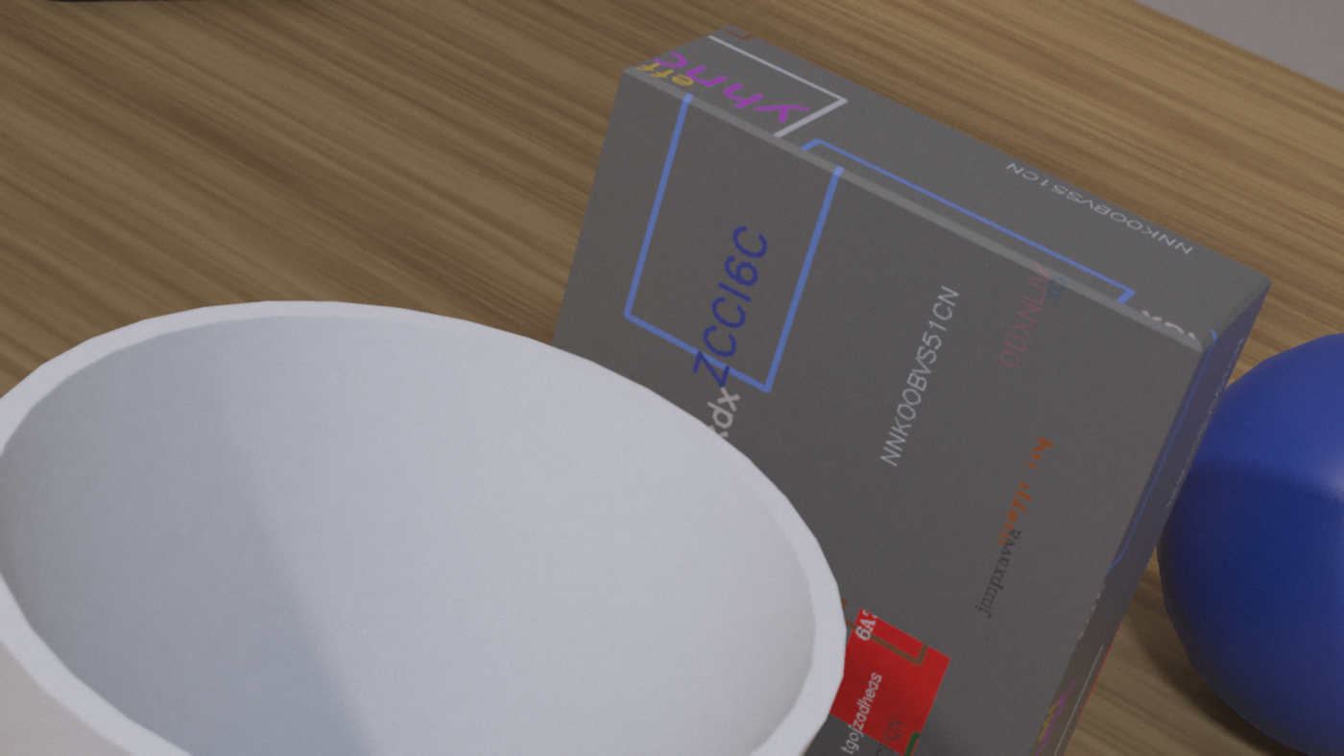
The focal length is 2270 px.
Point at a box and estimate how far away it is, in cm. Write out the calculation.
Location: (911, 374)
Edges: (562, 299), (1149, 558)
Size in the image = √((1149 − 562)² + (558 − 299)²) = 642 px
Actual size ≈ 8.2 cm
Distance = focal length × actual size ÷ size in the image = 2270 × 8.2 ÷ 642 = 29.0 cm
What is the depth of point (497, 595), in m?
0.26
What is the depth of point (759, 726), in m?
0.22
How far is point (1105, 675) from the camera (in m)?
0.36
